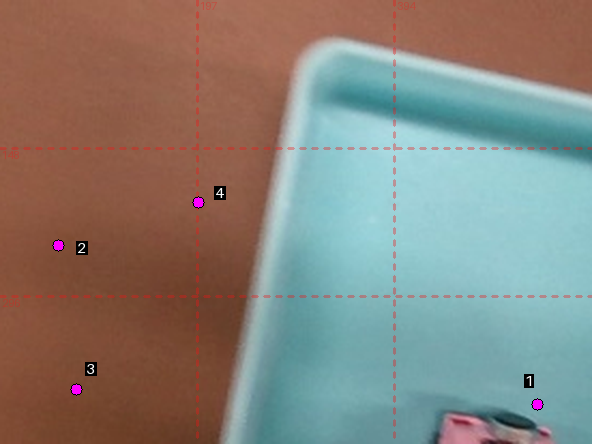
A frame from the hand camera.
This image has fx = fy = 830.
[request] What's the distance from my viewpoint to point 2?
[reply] 0.389 m.
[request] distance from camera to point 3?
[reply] 0.395 m.
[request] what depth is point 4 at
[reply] 0.388 m.
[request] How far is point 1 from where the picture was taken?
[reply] 0.395 m.
